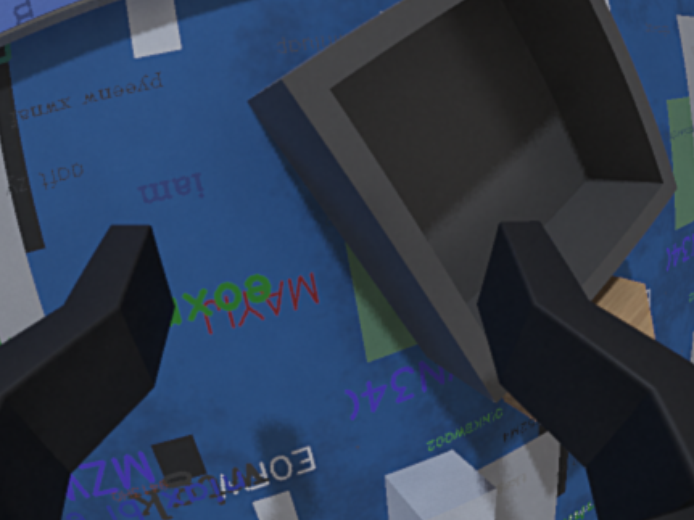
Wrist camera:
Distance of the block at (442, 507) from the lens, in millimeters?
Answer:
The block at (442, 507) is at a depth of 164 mm.
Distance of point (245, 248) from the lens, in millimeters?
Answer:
Point (245, 248) is at a depth of 150 mm.
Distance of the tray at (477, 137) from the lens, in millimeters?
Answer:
The tray at (477, 137) is at a depth of 171 mm.
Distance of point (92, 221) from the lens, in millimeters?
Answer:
Point (92, 221) is at a depth of 132 mm.
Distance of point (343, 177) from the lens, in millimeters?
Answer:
Point (343, 177) is at a depth of 117 mm.
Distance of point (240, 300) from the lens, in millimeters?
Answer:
Point (240, 300) is at a depth of 153 mm.
